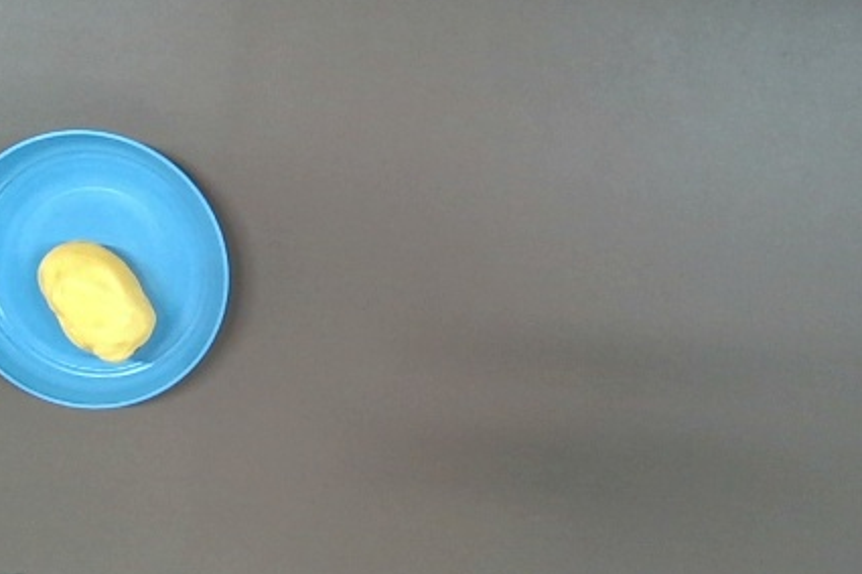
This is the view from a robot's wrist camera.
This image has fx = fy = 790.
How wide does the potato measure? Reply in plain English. 60mm, roughly.
